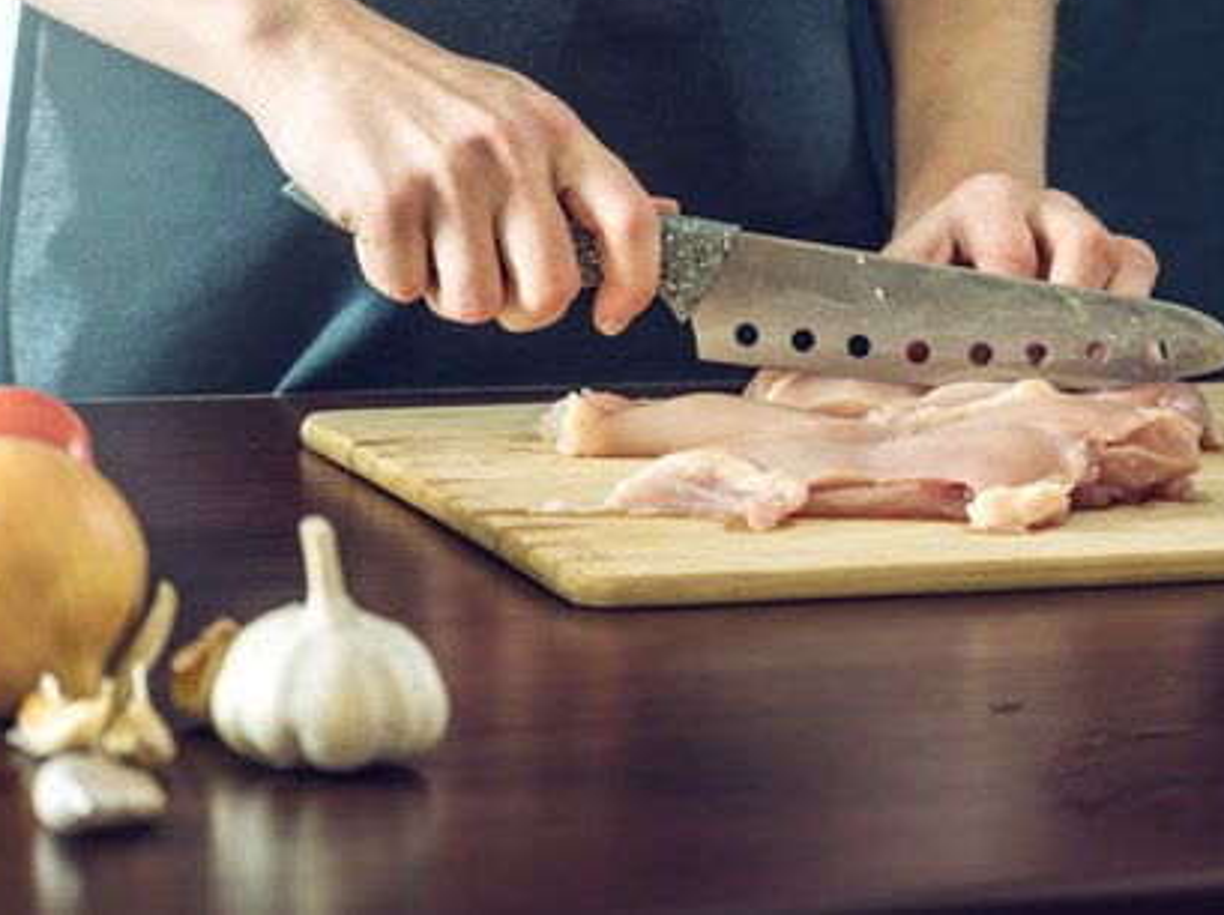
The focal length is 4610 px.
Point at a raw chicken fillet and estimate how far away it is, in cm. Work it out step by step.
Pixel: (893, 450)
Edges: (558, 450), (1222, 444)
Apparent size = √((1222 - 558)² + (450 - 444)²) = 664 px
True size ≈ 20.8 cm
Depth = focal length × true size / apparent size = 4610 × 20.8 / 664 = 144.4 cm
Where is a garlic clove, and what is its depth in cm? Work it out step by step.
Pixel: (94, 793)
Edges: (31, 790), (166, 796)
Apparent size = √((166 - 31)² + (796 - 790)²) = 135 px
True size ≈ 3.2 cm
Depth = focal length × true size / apparent size = 4610 × 3.2 / 135 = 109.3 cm
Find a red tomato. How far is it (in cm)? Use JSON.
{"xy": [1, 423], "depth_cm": 127.3}
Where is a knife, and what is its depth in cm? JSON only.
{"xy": [896, 309], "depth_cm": 158.4}
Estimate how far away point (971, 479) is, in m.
1.41
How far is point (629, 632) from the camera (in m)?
1.29
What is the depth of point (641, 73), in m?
1.83
